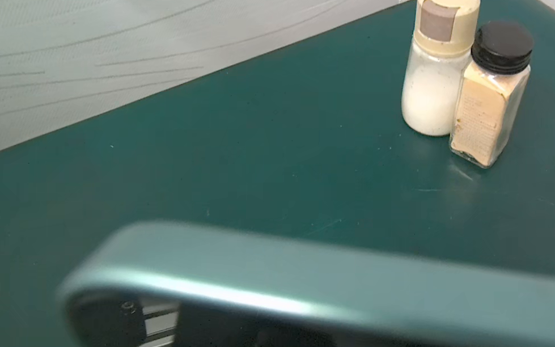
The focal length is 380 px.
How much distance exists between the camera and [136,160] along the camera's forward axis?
0.395 m

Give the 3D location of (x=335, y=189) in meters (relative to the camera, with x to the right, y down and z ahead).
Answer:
(0.051, 0.013, 0.327)

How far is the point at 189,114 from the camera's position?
422mm

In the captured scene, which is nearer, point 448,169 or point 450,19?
point 450,19

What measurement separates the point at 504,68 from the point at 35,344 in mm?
357

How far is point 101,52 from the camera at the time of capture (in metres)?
0.453

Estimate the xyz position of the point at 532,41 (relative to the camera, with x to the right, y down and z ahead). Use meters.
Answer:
(0.175, -0.088, 0.232)

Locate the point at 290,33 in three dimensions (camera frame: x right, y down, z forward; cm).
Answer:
(2.2, -16.9, 51.2)

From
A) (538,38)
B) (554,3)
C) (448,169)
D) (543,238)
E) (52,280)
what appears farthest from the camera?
(554,3)

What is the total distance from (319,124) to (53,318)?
0.241m

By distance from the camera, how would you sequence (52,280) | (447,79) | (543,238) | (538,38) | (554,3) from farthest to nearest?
(554,3) → (538,38) → (52,280) → (447,79) → (543,238)

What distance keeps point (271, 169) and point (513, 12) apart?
36.8 cm

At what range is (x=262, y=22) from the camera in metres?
0.488

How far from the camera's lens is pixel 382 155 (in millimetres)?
339

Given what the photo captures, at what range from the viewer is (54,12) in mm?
418

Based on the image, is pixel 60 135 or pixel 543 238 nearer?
pixel 543 238

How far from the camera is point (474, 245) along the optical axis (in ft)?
0.868

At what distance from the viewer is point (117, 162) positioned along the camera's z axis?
398 millimetres

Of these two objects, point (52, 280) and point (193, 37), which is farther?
point (193, 37)

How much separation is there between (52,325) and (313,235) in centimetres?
18.0

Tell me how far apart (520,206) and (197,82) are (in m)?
0.347

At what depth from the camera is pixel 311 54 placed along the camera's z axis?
451mm

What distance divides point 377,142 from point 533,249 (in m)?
0.163
